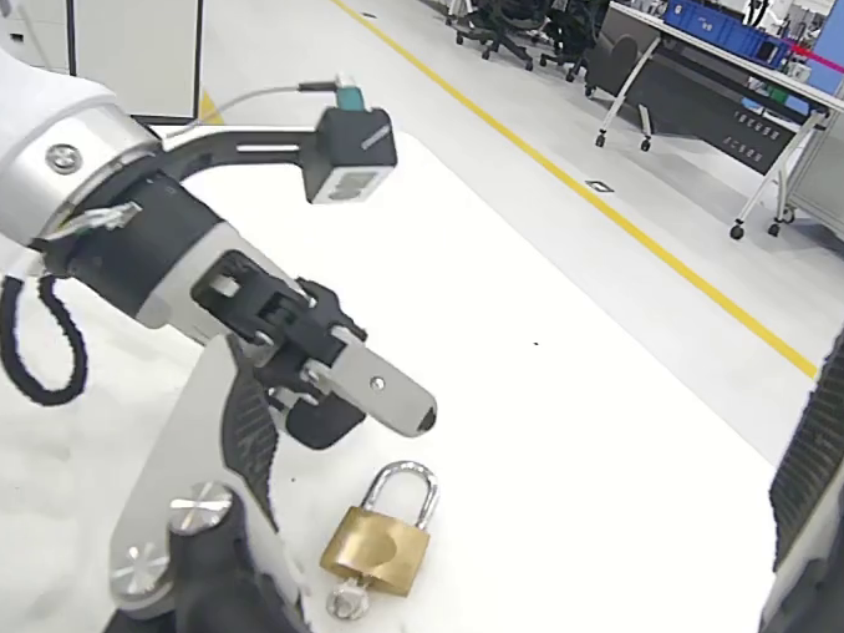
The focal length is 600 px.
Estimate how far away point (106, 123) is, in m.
0.226
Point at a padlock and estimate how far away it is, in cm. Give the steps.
Position in the image: (372, 548)
Endpoints: (351, 508), (428, 540)
Span in the image = sqrt((428 - 351)**2 + (540 - 508)**2) = 83 px
Actual span ~ 4.3 cm
Distance from the camera = focal length * actual span / span in the image = 600 * 4.3 / 83 = 31.1 cm
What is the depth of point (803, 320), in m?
2.235
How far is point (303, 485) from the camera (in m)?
0.317
